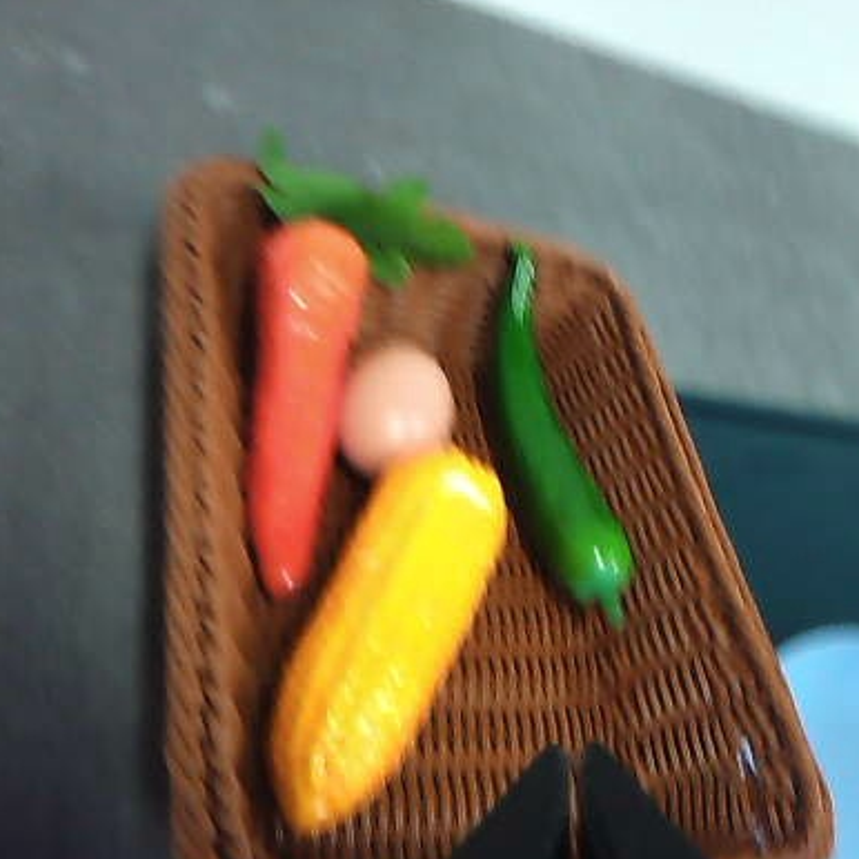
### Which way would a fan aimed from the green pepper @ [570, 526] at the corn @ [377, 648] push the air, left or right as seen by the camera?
Left.

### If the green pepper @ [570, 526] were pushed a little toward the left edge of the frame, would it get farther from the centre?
No.

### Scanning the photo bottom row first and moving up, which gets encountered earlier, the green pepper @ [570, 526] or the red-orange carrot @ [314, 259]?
The green pepper.

